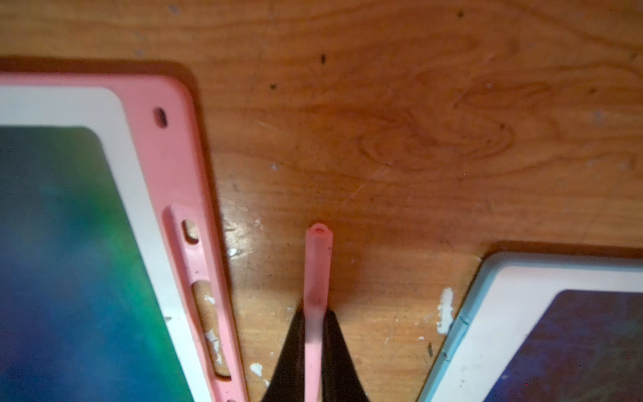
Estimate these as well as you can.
fingertips to the pink tablet near (110, 238):
8.1 cm
gripper-frame offset to the pink stylus near (318, 235):
Right by 0.0 cm, up by 4.3 cm and forward by 0.0 cm
